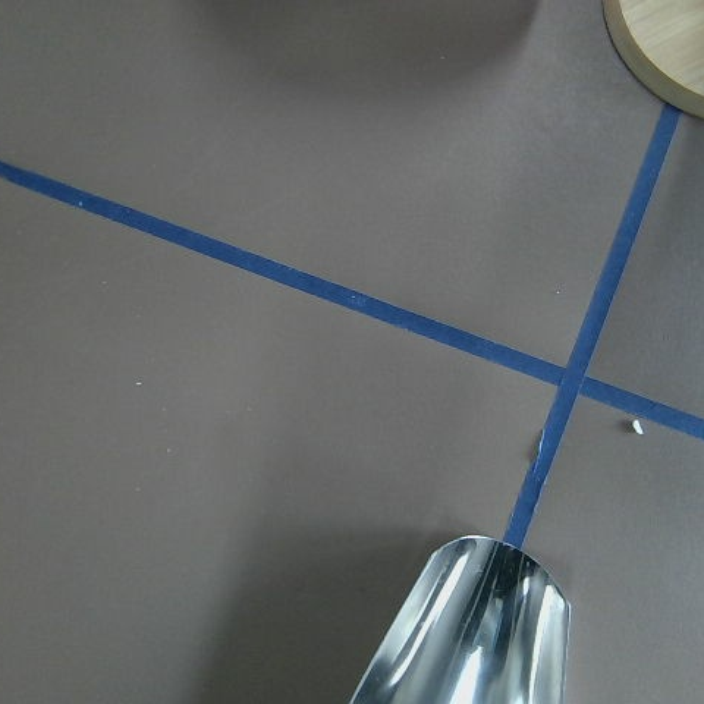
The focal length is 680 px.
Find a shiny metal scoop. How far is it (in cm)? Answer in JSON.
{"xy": [478, 634], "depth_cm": 32.1}
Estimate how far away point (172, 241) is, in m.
0.375
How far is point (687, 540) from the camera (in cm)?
33.8
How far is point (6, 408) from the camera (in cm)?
37.0
